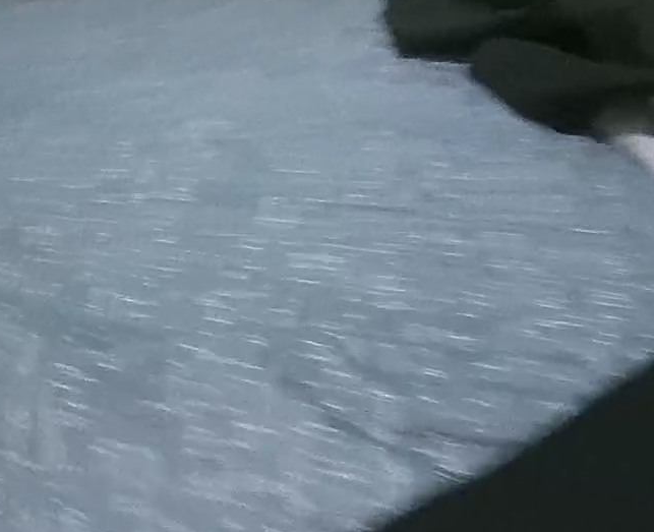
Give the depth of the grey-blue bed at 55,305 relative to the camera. ~252 mm
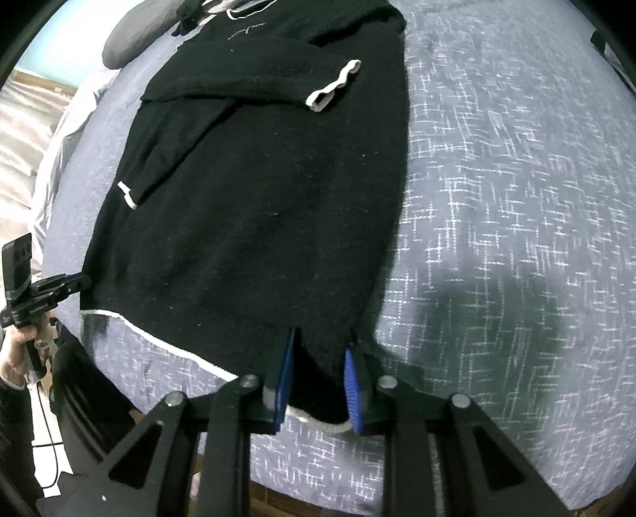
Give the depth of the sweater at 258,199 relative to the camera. ~157 mm
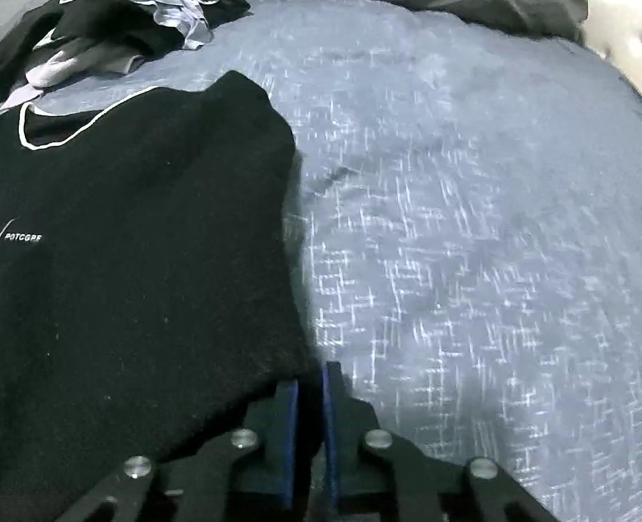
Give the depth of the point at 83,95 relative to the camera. ~272 mm
